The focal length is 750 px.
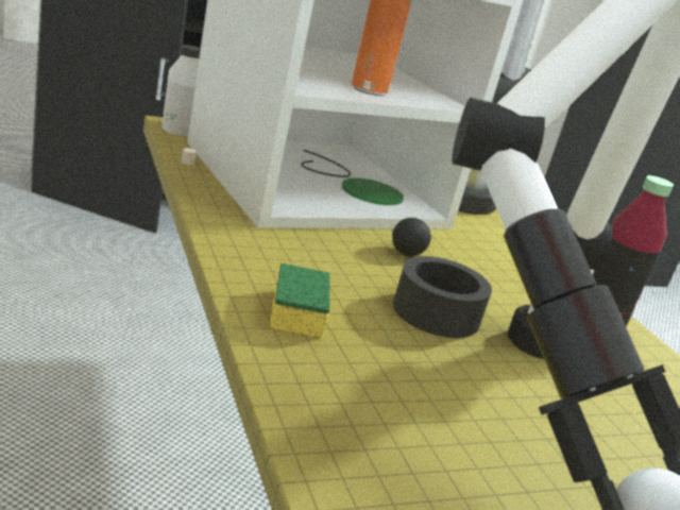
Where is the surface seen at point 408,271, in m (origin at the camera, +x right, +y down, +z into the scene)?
(0.077, 0.018, 0.843)

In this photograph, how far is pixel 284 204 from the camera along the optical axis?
3.385 ft

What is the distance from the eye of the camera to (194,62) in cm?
121.7

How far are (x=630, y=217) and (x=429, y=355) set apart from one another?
0.30 metres

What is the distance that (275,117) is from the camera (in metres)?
0.93

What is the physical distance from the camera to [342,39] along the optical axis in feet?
4.13

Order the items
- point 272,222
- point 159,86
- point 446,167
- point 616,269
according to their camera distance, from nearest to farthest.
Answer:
1. point 616,269
2. point 272,222
3. point 446,167
4. point 159,86

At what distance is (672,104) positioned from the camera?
8.751 ft

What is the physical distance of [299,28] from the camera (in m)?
0.88

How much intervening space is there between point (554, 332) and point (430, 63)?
28.42 inches

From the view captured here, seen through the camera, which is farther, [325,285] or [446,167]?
[446,167]

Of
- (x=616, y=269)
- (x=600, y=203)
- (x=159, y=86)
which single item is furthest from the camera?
(x=159, y=86)

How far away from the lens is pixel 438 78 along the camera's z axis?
1137 mm

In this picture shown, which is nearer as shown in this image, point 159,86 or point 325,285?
point 325,285

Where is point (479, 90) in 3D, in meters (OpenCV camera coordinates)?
(0.196, -0.230, 1.055)

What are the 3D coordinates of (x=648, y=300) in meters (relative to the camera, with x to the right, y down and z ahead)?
(1.105, 0.162, 2.695)

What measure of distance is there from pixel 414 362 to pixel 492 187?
257mm

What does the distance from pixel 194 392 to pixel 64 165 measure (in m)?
1.01

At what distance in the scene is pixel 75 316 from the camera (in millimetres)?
1800

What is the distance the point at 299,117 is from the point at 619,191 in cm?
66.7

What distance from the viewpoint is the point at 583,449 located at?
49.4 centimetres

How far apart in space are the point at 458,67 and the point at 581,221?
410 millimetres

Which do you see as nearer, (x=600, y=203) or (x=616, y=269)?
(x=600, y=203)
